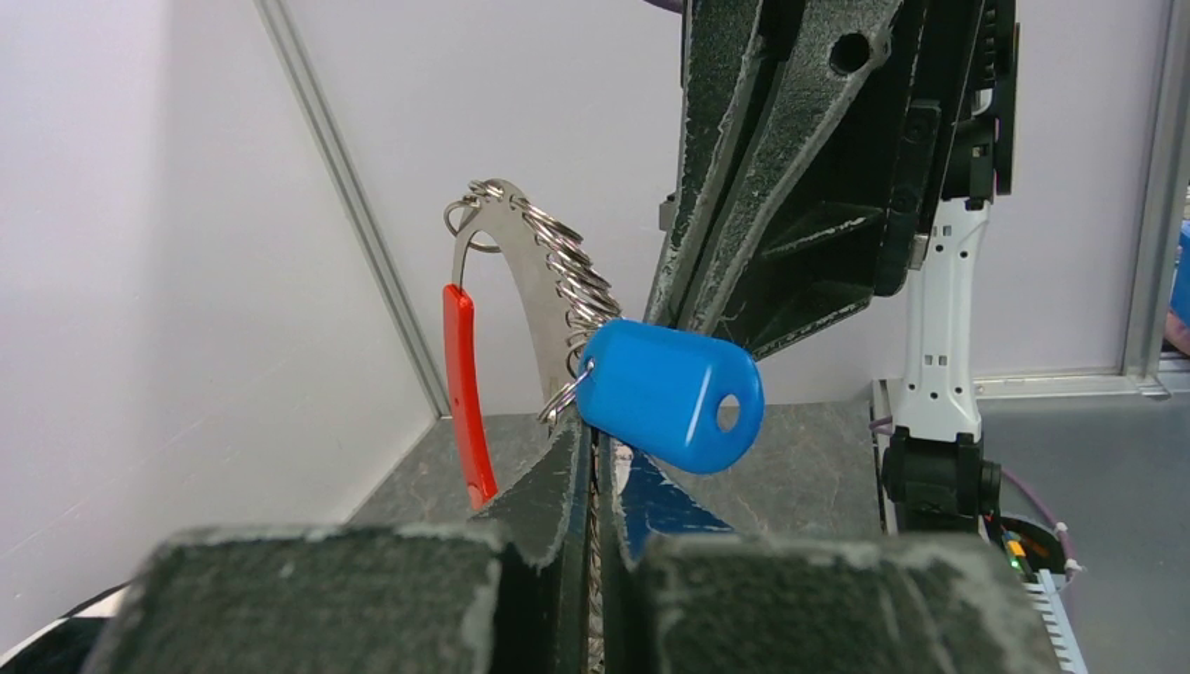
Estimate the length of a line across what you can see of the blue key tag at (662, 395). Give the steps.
Real span ≈ 3.6 cm
Edges: (586, 376), (761, 420)
Span in pixels = √((761 - 586)² + (420 - 376)²) = 180 px
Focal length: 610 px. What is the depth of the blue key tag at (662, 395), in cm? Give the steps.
Distance from the camera = focal length · real span / span in pixels = 610 · 3.6 / 180 = 12.2 cm
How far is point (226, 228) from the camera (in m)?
0.762
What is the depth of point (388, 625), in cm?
3.1
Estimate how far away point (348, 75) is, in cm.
86.3
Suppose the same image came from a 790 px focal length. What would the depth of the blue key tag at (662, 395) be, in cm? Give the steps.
Distance from the camera = focal length · real span / span in pixels = 790 · 3.6 / 180 = 15.8 cm
